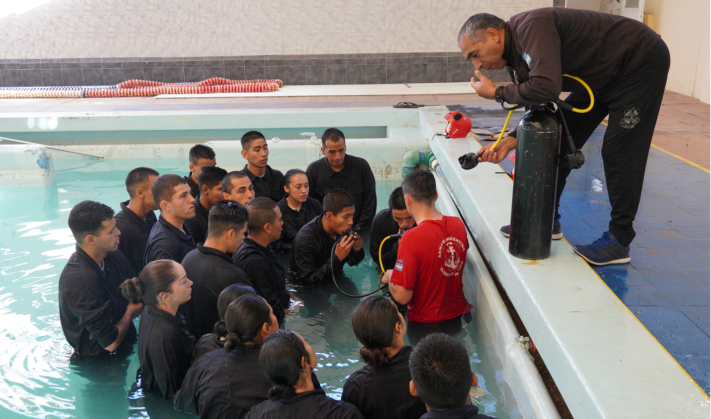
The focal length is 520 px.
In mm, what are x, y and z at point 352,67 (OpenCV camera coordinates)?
(-76, -3405, 12430)

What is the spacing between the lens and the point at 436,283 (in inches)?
121

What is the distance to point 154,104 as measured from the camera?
10.0 m

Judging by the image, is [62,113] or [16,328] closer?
[16,328]

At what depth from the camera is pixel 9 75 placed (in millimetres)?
12484

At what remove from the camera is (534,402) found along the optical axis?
92.1 inches

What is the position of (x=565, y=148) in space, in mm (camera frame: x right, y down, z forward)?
(1201, -348, 2955)

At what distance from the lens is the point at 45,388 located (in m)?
3.12

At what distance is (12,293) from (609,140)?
460cm

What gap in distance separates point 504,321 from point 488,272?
0.65 meters

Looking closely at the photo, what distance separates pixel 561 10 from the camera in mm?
2736

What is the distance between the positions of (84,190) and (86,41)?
23.1 feet

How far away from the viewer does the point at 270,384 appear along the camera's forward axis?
230 cm

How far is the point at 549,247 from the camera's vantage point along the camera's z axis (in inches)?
115

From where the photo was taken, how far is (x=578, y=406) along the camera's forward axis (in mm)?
1979

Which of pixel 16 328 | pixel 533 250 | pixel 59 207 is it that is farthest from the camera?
pixel 59 207

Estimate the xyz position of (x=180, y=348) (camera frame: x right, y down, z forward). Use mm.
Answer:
(-905, 718, 2670)

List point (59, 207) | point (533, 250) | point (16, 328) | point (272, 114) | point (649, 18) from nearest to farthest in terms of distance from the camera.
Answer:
point (533, 250) → point (16, 328) → point (59, 207) → point (272, 114) → point (649, 18)

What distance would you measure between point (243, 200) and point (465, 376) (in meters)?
2.64

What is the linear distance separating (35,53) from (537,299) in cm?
1371

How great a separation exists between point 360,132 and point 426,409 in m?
7.04

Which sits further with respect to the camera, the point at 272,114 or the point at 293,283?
the point at 272,114

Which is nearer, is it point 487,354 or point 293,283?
point 487,354
